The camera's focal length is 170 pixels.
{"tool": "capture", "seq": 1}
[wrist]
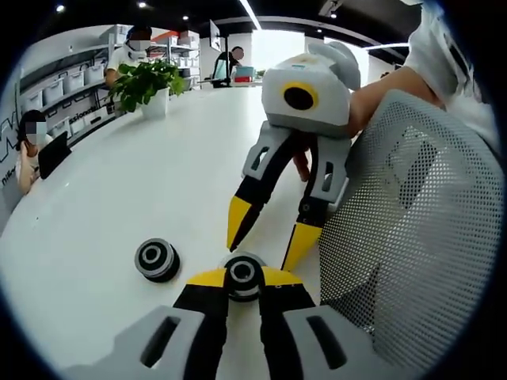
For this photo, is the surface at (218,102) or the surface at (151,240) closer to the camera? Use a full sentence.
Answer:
Between the surface at (151,240) and the surface at (218,102), the nearer to the camera turns out to be the surface at (151,240).
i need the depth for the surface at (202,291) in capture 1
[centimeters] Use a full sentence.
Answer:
The estimated depth of the surface at (202,291) in capture 1 from the camera is 7 cm.
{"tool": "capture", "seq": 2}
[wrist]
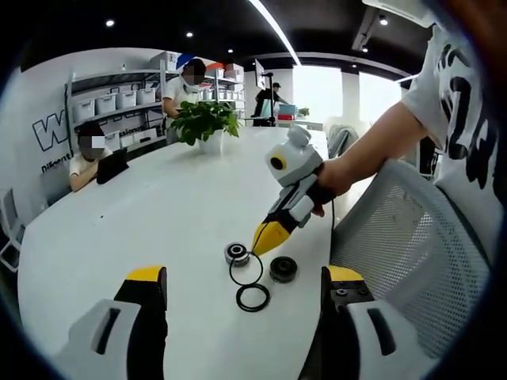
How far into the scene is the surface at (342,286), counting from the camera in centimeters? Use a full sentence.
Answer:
The picture puts the surface at (342,286) at a depth of 8 cm.
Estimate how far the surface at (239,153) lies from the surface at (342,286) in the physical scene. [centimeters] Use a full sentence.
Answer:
distance from the surface at (342,286) to the surface at (239,153) is roughly 81 cm
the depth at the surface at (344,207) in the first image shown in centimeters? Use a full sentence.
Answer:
The depth at the surface at (344,207) in the first image shown is 18 cm.
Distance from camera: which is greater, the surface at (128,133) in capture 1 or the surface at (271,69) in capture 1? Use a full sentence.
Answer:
Out of the surface at (128,133) in capture 1 and the surface at (271,69) in capture 1, the one further from the camera is the surface at (128,133) in capture 1.
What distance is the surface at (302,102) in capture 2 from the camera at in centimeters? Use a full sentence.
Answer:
Seen from the camera, the surface at (302,102) in capture 2 lies at a depth of 466 cm.
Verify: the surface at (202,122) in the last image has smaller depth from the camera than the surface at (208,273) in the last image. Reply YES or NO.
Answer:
NO
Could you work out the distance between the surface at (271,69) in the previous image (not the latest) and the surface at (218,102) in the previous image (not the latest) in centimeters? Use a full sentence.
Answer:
A string stretched from the surface at (271,69) in the previous image (not the latest) to the surface at (218,102) in the previous image (not the latest) would measure 78 cm.
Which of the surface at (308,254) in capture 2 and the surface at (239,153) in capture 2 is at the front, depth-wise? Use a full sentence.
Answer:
Of the surface at (308,254) in capture 2 and the surface at (239,153) in capture 2, the shallower in depth is the surface at (308,254) in capture 2.
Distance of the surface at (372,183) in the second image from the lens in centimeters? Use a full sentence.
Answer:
The distance from the camera to the surface at (372,183) in the second image is 25 cm.
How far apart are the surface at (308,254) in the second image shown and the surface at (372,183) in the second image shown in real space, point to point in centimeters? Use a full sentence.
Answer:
The real-world distance between the surface at (308,254) in the second image shown and the surface at (372,183) in the second image shown is approximately 18 cm.
